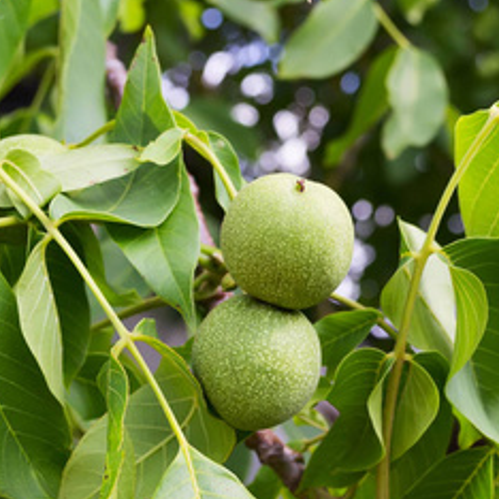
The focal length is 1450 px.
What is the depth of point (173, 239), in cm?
47.9
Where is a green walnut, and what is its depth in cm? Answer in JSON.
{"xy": [288, 239], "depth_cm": 46.1}
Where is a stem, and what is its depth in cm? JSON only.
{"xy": [404, 329], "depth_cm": 47.5}
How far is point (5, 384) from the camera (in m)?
0.46
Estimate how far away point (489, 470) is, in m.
0.51
